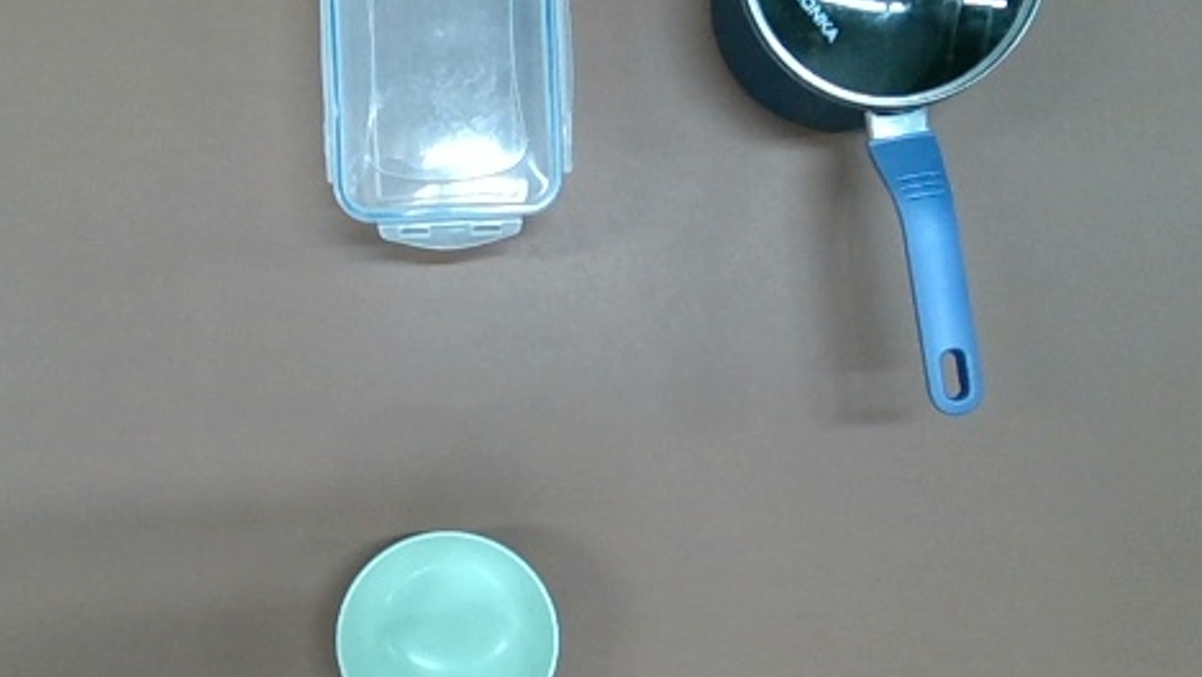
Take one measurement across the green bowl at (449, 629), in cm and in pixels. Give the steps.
Actual size: about 13.6 cm
Edge pixels: (337, 641), (557, 641)
Size in pixels = 557 - 337 = 220 px
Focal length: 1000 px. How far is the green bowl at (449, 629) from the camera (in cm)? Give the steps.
Distance = focal length * actual size / size in pixels = 1000 * 13.6 / 220 = 61.8 cm
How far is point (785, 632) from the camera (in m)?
0.642
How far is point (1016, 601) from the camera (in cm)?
64.1
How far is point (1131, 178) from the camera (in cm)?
62.8
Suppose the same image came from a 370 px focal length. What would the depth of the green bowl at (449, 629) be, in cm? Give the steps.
Distance = focal length * actual size / size in pixels = 370 * 13.6 / 220 = 22.9 cm
